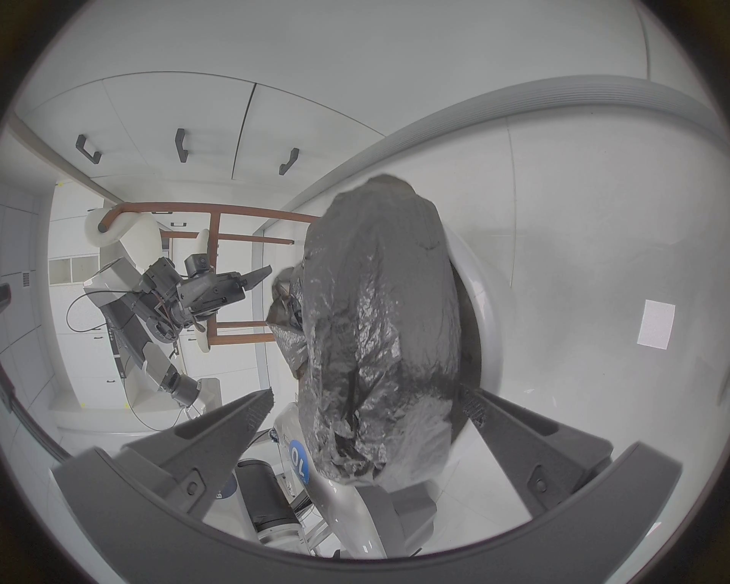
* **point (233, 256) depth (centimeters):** 143.7
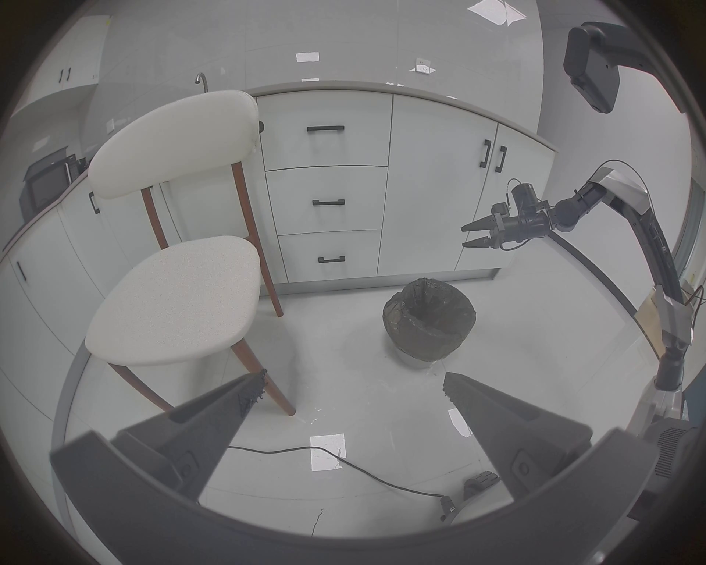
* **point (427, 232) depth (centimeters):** 71.0
